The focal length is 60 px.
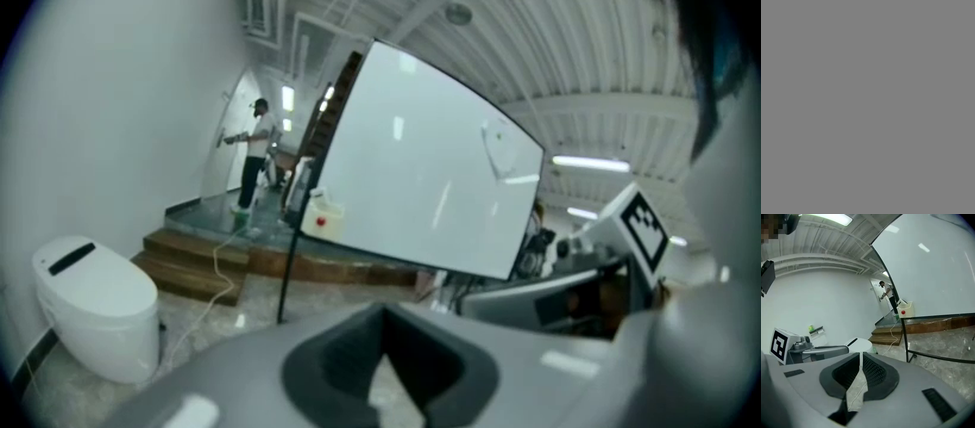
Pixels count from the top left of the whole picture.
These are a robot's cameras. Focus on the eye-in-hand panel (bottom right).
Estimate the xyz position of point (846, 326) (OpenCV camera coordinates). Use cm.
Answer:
(-53.4, 13.4, 154.4)

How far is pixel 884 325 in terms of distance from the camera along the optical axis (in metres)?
2.210

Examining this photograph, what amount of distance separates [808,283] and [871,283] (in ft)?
8.532

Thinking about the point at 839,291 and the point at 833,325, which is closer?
the point at 833,325

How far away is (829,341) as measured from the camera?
116.5 centimetres

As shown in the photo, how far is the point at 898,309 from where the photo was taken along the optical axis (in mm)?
508

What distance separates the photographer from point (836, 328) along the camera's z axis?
1.339m

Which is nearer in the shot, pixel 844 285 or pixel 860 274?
pixel 844 285

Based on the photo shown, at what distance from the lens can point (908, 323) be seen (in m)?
1.562

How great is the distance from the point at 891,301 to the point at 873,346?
2002mm

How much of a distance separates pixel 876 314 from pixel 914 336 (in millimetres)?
1620

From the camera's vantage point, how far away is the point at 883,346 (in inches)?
62.08

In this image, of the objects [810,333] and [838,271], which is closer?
[810,333]

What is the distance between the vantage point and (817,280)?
42.33 inches

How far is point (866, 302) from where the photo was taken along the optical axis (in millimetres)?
2290

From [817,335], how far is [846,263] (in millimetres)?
2073

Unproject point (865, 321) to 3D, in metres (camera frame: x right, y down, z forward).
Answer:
(-0.101, 0.034, 2.057)
